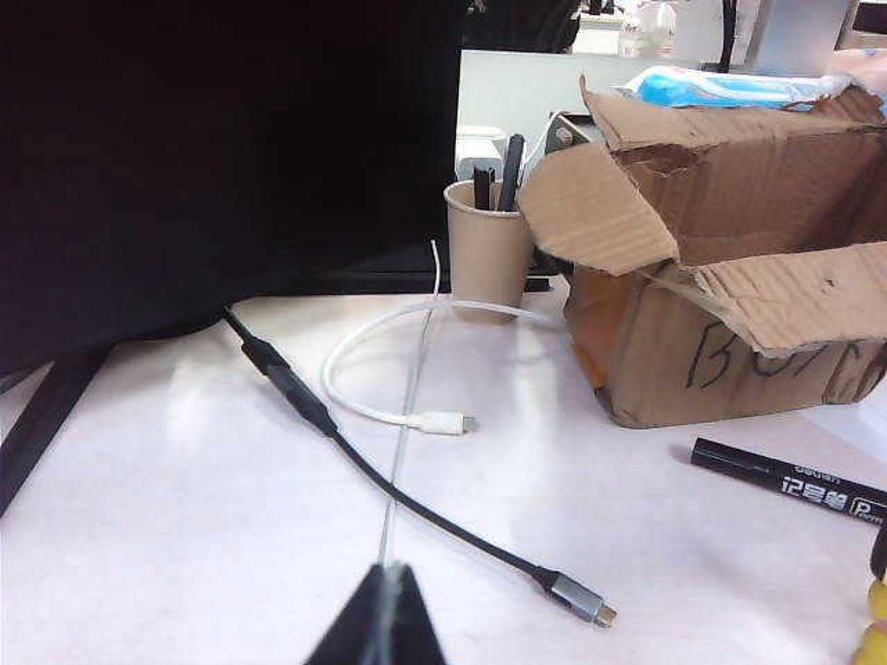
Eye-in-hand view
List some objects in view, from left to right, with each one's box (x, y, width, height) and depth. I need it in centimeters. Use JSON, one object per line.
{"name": "black monitor", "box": [0, 0, 466, 514], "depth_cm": 30.4}
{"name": "black usb-c adapter cable", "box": [223, 308, 394, 320], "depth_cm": 26.2}
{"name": "brown paper cup", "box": [444, 181, 90, 142], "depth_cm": 44.3}
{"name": "white power adapter", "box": [455, 125, 52, 55], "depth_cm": 59.1}
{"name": "black pen", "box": [473, 166, 19, 45], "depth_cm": 44.0}
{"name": "black pen", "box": [498, 134, 26, 78], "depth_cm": 45.4}
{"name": "brown cardboard box", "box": [520, 89, 367, 338], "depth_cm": 43.0}
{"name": "black pen", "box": [692, 438, 195, 87], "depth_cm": 32.3}

